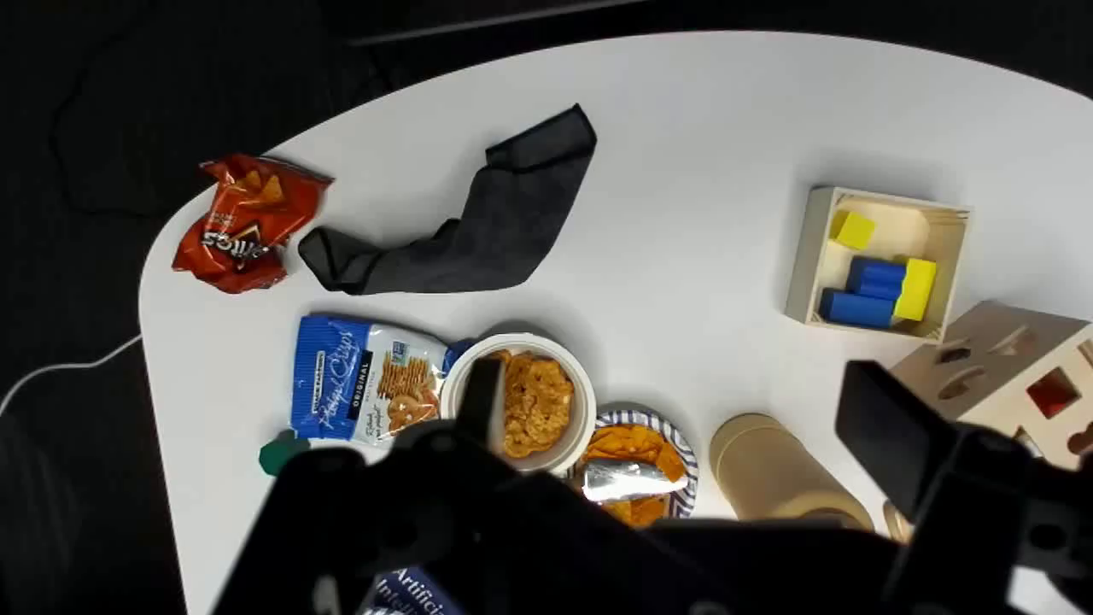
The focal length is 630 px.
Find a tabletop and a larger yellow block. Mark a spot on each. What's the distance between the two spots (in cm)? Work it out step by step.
Tabletop: at (683, 171), depth ≈ 64.6 cm
Larger yellow block: at (915, 289), depth ≈ 62.1 cm
Offset across the image ≈ 25.6 cm
Depth offset = 64.6 - 62.1 = 2.5 cm
Distance = √(offset across the image² + depth offset²) = √(25.6² + 2.5²) = 25.7 cm
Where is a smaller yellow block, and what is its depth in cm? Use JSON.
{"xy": [854, 231], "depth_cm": 61.9}
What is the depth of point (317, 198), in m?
0.66
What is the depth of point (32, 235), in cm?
145.2
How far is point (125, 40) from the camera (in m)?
1.38
